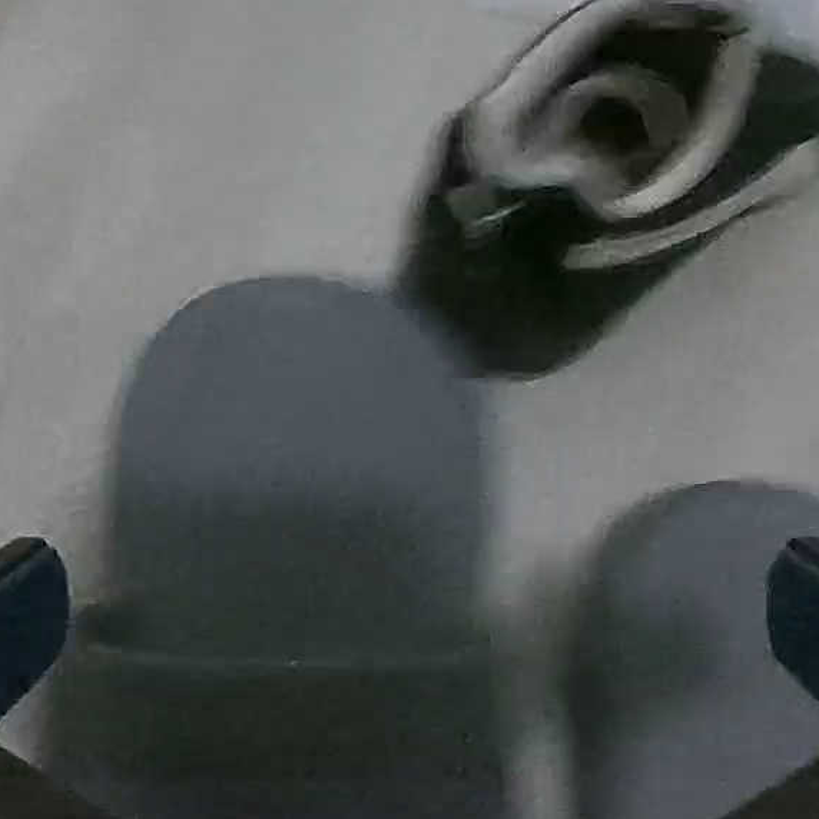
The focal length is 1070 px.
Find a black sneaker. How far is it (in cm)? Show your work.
Pixel: (637, 125)
Edge pixels: (413, 302), (767, 38)
Size in pixels = √((767 − 413)² + (302 − 38)²) = 442 px
Real size ≈ 15.2 cm
Depth = focal length × real size / size in pixels = 1070 × 15.2 / 442 = 36.8 cm
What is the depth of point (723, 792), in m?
0.247
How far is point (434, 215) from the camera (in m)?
0.346
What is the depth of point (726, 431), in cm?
35.2
